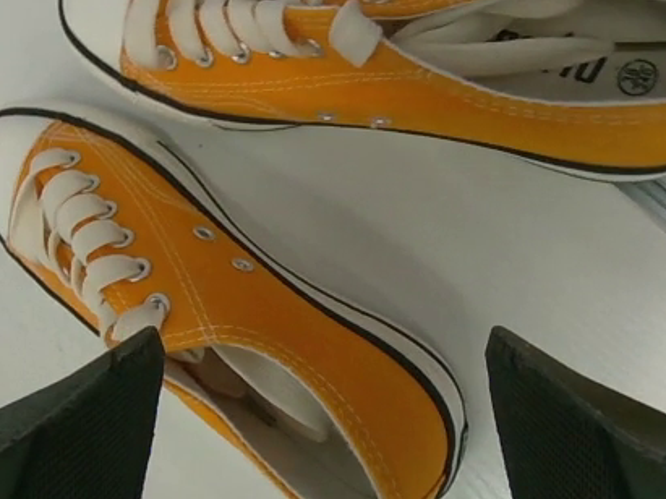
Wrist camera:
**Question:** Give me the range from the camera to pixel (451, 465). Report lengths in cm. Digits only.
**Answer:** 20.2

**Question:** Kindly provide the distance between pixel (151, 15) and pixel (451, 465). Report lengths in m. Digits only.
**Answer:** 0.182

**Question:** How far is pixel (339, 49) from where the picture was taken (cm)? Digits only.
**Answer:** 16.7

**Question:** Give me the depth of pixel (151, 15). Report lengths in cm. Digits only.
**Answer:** 21.9

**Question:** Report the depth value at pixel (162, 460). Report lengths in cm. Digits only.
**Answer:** 29.3

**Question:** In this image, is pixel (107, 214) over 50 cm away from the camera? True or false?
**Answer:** false

